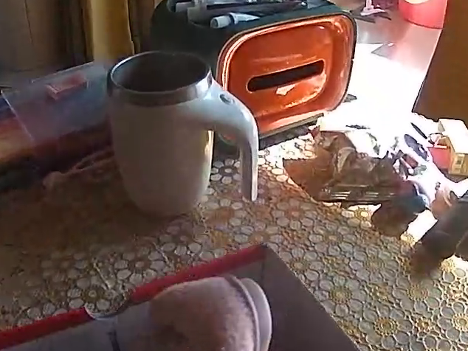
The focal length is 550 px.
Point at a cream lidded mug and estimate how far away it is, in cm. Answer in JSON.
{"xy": [166, 130], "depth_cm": 41.9}
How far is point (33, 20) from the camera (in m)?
1.478
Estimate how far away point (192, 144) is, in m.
0.440
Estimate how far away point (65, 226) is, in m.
0.477
